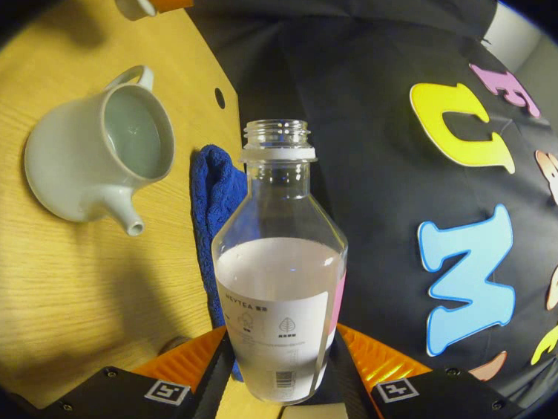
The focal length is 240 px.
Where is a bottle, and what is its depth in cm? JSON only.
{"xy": [280, 244], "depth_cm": 8.1}
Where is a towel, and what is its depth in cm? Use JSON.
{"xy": [217, 180], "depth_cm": 33.8}
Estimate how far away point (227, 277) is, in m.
0.082
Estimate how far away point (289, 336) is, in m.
0.080
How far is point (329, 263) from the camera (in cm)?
8.1
